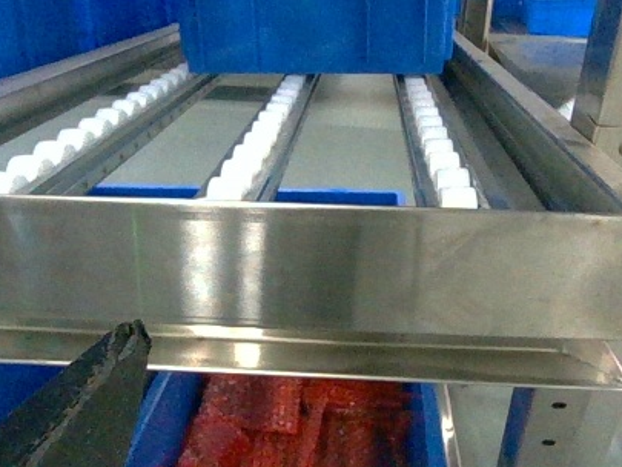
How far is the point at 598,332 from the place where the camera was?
294 mm

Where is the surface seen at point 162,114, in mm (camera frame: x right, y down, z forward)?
(-156, -125, 651)

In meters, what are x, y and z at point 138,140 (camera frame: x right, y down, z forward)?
(-0.163, -0.089, 0.591)

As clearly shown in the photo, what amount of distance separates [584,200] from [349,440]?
589 millimetres

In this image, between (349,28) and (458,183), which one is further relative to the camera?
(349,28)

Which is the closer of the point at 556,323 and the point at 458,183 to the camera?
the point at 556,323

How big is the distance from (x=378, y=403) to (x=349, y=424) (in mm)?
51

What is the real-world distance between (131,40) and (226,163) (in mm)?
510

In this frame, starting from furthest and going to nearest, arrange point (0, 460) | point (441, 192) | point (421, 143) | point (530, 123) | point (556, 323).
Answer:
point (421, 143), point (530, 123), point (441, 192), point (556, 323), point (0, 460)

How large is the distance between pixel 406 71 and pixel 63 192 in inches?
16.80

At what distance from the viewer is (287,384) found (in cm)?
86.8

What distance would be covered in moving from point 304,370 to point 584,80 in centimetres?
26.5

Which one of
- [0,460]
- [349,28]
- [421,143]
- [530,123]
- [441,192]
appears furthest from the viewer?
[349,28]

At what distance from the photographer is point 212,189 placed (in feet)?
1.253

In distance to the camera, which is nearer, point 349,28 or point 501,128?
point 501,128

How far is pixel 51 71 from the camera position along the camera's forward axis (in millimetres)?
621

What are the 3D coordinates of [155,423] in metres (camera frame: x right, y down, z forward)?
(-0.182, 0.223, 0.744)

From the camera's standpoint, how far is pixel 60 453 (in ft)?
0.250

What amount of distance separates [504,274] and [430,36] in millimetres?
478

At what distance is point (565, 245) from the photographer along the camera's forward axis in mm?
277

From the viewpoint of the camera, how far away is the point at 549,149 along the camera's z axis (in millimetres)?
394

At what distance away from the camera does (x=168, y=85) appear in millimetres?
696

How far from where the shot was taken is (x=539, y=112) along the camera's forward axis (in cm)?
44.9
